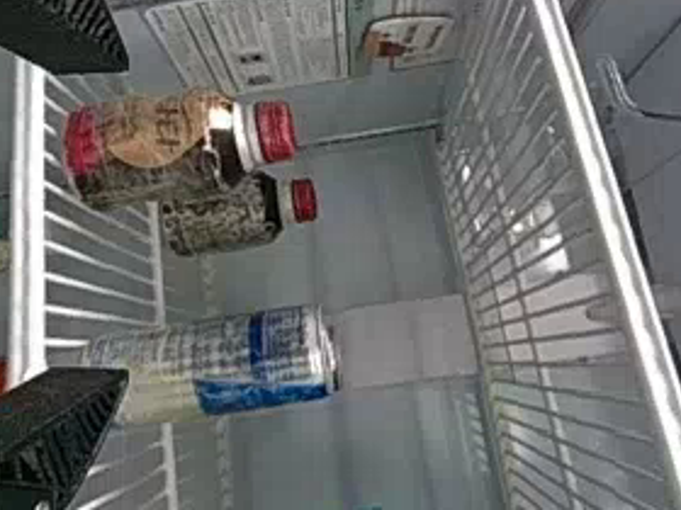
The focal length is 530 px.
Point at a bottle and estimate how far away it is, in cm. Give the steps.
Location: (237, 219)
Edge pixels: (166, 239), (314, 191)
Span in pixels = √((314 - 166)² + (239 - 191)²) = 156 px
True span ≈ 12.9 cm
Depth = focal length × true span / span in pixels = 530 × 12.9 / 156 = 43.8 cm
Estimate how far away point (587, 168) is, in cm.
24.8
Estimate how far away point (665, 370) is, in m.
0.223
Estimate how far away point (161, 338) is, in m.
0.288
